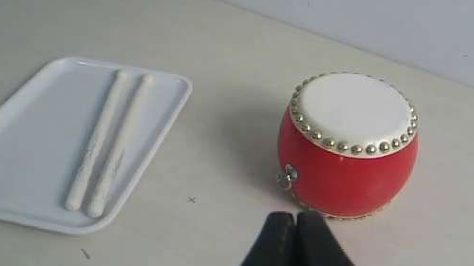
Counting the drum and the drumsticks, how many lie further right in the image than the drumsticks: none or one?
A. one
B. none
A. one
If the drum were turned to face the drumsticks, would it be facing to the left or right in the photo?
A. left
B. right
A. left
Rotating the image by a full turn, which half holds the tray near (36, 126), right or left?
A. right
B. left
B. left
